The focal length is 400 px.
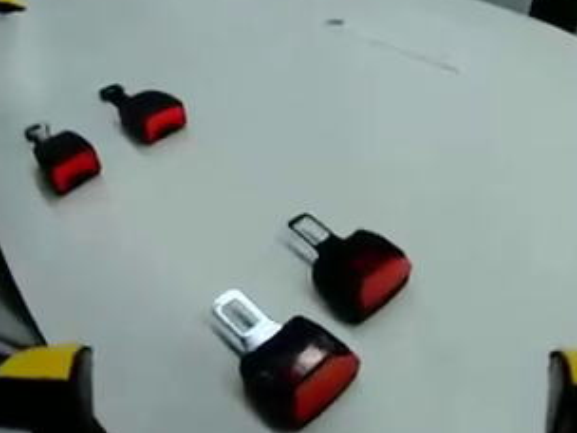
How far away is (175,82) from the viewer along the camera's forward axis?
18.30 inches

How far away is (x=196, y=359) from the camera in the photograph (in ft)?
0.71

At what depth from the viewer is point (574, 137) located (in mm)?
399

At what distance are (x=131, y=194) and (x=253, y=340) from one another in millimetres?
169

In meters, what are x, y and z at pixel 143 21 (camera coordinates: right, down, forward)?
(-0.284, -0.367, 0.668)

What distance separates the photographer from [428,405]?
0.642 ft

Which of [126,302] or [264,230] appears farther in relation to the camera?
[264,230]

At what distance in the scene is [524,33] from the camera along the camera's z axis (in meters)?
0.71

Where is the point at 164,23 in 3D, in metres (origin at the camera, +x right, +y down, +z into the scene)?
(-0.233, -0.349, 0.652)

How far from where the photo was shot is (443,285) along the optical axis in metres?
0.26

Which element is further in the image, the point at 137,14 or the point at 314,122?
the point at 137,14

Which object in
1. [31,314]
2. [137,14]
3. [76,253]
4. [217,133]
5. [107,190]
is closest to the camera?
[31,314]

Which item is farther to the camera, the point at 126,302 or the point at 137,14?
the point at 137,14

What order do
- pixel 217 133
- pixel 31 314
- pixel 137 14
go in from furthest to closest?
pixel 137 14
pixel 217 133
pixel 31 314

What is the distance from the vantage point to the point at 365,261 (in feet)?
0.76

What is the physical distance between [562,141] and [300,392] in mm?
419

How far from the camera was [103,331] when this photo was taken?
0.738 feet

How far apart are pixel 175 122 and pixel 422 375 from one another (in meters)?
0.31

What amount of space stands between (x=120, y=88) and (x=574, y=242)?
20.20 inches

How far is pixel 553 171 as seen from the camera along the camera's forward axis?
34.8 centimetres

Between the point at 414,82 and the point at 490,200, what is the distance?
0.23 m

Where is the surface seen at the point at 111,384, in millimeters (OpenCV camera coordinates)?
(-101, 98, 200)

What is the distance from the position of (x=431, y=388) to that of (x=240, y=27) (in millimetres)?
610
